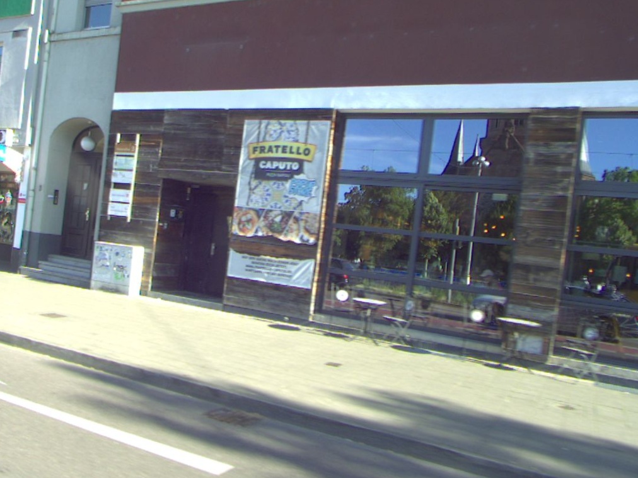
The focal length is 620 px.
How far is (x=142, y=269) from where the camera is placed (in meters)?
13.0

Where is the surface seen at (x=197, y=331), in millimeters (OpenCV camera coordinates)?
(-1941, 1419, 9679)

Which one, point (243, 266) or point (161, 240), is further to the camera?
point (161, 240)

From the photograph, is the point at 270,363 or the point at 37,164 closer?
the point at 270,363

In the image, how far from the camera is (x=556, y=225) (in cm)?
1018

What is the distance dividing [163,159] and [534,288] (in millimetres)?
7506

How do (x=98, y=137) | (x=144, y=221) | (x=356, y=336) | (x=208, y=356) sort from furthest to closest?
(x=98, y=137) → (x=144, y=221) → (x=356, y=336) → (x=208, y=356)

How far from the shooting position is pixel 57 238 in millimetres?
15044

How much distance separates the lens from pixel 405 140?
19.2 meters

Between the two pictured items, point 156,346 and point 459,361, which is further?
point 459,361

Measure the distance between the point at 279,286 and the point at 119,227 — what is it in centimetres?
412

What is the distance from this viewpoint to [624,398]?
29.1ft

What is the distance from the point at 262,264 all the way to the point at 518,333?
4.59 meters

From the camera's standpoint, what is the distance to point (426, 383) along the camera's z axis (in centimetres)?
816

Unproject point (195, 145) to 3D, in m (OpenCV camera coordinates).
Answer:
(-2.56, -1.88, 12.71)

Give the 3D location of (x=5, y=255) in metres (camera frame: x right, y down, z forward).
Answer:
(-9.86, 0.48, 18.31)

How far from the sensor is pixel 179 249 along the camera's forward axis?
13835 mm

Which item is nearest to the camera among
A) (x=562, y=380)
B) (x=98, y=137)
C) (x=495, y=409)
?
(x=495, y=409)

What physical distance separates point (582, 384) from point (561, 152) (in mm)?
3319

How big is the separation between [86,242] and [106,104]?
11.0 feet

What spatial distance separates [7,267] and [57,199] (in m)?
3.26

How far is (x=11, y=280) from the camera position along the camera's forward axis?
43.7 ft

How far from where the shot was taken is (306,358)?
8.77 metres
